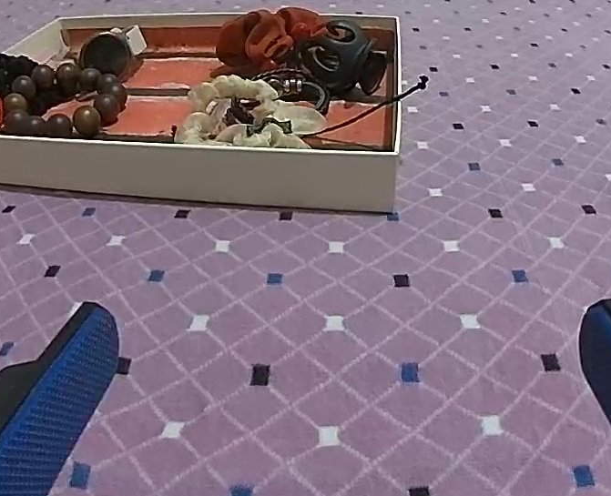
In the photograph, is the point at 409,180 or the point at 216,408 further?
the point at 409,180

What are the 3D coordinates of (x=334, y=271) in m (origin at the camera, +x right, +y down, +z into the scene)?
(0.013, 0.010, 0.246)

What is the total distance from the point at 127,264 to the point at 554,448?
193mm

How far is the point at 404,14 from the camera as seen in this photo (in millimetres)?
553

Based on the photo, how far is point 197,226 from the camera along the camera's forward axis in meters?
0.28

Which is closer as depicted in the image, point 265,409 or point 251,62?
point 265,409

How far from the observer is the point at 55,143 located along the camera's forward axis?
285mm

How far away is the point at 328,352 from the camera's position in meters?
0.21

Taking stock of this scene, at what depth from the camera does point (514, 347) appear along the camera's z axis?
204 millimetres

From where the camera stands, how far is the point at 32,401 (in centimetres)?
7.8

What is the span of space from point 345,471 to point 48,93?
1.173 ft

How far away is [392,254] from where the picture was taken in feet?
0.83

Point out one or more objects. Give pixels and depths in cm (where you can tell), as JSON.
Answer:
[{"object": "tray", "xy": [153, 175], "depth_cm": 28.6}, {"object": "red scrunchie", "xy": [261, 32], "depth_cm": 39.8}, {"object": "thin dark cord", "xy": [390, 98]}, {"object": "cream scrunchie", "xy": [244, 111], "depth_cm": 35.0}]

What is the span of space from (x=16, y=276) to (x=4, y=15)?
608 millimetres

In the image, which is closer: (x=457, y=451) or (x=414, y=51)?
(x=457, y=451)

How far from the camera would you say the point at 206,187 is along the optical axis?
287 millimetres

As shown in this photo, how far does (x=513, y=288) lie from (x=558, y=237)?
48mm

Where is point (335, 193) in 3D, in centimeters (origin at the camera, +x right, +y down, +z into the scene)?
(1.5, -2.7, 27.9)
